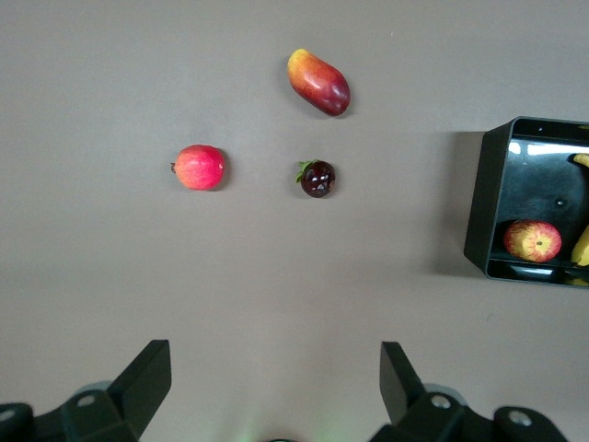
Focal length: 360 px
### What would it take, sideways and vertically, for the arm to point at the dark round fruit?
a: left: 4 cm; down: 10 cm
b: right: 4 cm; up: 10 cm
c: right: 4 cm; down: 10 cm
d: left: 4 cm; up: 10 cm
b: right: 4 cm; up: 10 cm

### 20 cm forward along the gripper axis — would that still leave it short of the dark round fruit?
a: Yes
b: No
a: Yes

